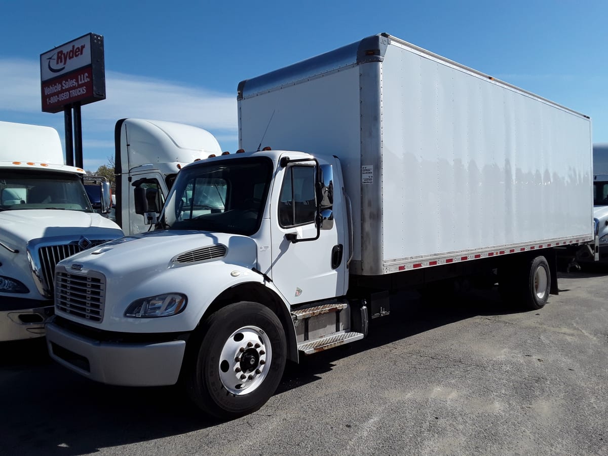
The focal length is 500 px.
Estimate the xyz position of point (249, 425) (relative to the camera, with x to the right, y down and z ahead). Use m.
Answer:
(-0.47, 1.68, 4.22)

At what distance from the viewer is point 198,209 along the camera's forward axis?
5227 mm

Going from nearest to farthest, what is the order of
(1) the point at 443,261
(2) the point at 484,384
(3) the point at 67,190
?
(2) the point at 484,384, (1) the point at 443,261, (3) the point at 67,190

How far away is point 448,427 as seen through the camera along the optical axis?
13.6 feet

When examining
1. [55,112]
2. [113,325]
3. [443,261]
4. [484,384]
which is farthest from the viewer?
[55,112]

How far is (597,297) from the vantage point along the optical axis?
9.95 metres

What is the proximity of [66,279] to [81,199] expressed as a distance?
12.1 feet

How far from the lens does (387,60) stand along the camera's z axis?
5523 millimetres

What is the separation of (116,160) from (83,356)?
772cm

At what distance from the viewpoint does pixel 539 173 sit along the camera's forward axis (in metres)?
8.55

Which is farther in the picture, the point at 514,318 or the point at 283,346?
the point at 514,318

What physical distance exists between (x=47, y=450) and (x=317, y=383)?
2550 millimetres

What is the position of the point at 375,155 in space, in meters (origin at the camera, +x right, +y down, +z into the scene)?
(0.78, -0.79, 5.41)

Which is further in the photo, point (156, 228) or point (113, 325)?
point (156, 228)

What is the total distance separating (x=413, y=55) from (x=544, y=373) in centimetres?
391

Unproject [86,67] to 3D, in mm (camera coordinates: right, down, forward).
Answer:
(-7553, -5579, 17297)

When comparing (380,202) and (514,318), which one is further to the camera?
(514,318)

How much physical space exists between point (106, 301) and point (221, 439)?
1.44 meters

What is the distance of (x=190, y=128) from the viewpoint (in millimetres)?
11109

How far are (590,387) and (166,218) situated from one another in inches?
187

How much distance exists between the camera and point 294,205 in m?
4.96

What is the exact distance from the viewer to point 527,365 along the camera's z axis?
18.9ft

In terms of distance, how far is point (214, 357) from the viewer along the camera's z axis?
4.09m
